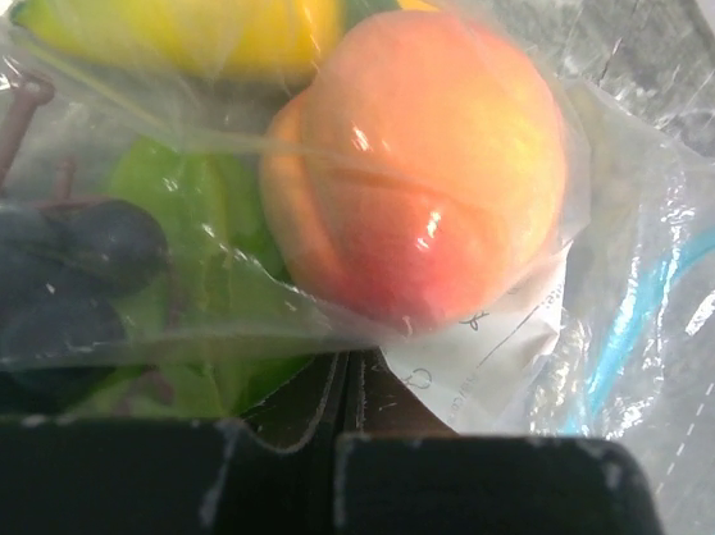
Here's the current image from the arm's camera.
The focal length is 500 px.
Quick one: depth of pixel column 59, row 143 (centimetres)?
Approximately 14.2 centimetres.
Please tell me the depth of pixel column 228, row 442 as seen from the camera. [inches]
Pixel column 228, row 442 sits about 1.4 inches away.
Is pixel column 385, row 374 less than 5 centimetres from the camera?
no
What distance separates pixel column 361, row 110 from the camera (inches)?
Pixel column 361, row 110 sits about 4.8 inches away.
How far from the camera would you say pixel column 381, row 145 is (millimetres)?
121 millimetres or so.
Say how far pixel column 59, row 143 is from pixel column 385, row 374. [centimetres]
I get 11.2 centimetres.
